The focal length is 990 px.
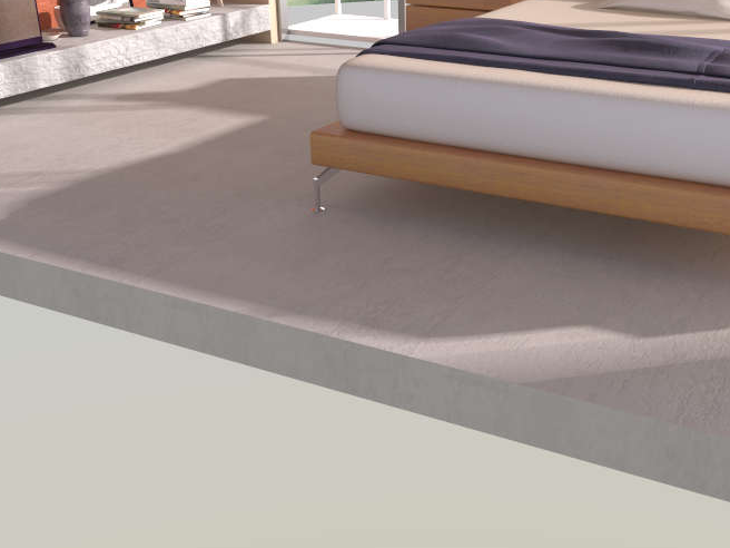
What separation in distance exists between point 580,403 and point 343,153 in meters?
1.53

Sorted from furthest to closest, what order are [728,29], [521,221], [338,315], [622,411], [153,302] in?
[728,29]
[521,221]
[153,302]
[338,315]
[622,411]

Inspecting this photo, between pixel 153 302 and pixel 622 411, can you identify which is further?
pixel 153 302

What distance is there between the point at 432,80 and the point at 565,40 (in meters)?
0.64

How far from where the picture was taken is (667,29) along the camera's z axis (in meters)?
4.09

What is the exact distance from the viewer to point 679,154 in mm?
3005

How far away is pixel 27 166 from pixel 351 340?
2.24 m

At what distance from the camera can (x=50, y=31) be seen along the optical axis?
19.5ft

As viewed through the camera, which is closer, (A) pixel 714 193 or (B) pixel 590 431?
(B) pixel 590 431

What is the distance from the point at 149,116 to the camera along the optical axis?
16.9 feet

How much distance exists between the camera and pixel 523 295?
3042 millimetres

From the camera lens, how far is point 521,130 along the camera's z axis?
3.26 meters

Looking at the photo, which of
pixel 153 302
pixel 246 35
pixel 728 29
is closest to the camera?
pixel 153 302

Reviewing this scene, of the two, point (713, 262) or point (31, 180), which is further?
point (31, 180)

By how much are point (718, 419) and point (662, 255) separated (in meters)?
1.04

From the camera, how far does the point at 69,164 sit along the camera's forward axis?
442 cm

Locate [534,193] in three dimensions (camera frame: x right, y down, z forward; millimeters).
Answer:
(569, -271, 3276)

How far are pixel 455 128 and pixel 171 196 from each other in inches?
49.1

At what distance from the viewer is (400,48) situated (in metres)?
3.73

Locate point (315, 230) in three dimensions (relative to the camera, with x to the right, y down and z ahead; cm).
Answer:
(-18, -16, 361)

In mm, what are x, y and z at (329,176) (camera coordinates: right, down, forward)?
(-132, -369, 3753)

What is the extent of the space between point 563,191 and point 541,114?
263 mm

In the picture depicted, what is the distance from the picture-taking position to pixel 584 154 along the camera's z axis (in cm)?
318
